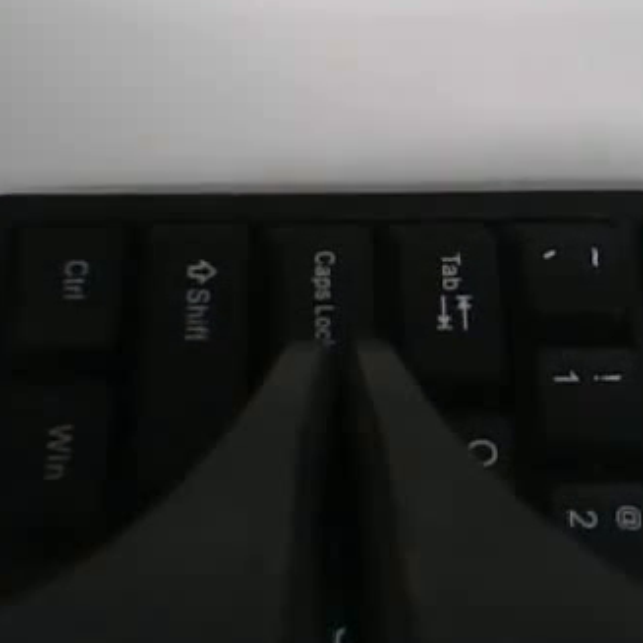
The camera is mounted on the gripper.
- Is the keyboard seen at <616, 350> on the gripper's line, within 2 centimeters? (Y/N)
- N.
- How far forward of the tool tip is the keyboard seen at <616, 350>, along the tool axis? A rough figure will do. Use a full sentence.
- In the gripper's forward direction, the gap from the tips to the keyboard seen at <616, 350> measures 1 inch.
